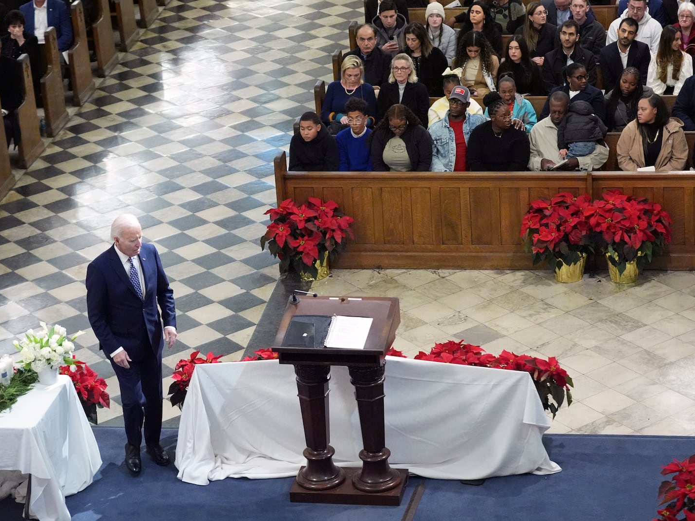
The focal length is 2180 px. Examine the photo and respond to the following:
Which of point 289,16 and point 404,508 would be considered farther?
point 289,16

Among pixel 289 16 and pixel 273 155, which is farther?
pixel 289 16

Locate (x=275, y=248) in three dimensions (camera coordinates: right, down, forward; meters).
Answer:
(-0.51, -0.08, 15.48)

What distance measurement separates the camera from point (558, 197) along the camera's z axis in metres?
15.1

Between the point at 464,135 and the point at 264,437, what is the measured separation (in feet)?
18.1

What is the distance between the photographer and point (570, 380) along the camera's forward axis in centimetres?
1068

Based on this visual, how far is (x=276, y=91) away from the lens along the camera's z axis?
2275cm

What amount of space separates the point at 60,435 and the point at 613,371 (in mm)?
3999

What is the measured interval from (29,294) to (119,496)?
5.42 metres

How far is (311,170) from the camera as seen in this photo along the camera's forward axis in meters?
16.0

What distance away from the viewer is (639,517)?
31.8 ft

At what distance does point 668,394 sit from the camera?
12598mm

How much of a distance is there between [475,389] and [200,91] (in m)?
13.0

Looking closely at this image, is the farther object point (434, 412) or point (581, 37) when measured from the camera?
point (581, 37)

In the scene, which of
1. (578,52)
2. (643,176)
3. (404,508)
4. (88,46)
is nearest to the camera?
(404,508)

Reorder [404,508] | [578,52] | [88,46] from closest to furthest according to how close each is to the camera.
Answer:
1. [404,508]
2. [578,52]
3. [88,46]

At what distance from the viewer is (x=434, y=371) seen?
10.3 metres

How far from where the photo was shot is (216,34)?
25950 mm

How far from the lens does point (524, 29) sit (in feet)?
61.4

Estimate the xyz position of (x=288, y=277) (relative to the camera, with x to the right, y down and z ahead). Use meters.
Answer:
(-0.43, 0.12, 15.95)

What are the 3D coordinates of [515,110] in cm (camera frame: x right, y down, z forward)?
(128, -114, 1660)

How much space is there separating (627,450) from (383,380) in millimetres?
1711

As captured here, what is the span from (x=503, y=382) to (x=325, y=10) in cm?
1765
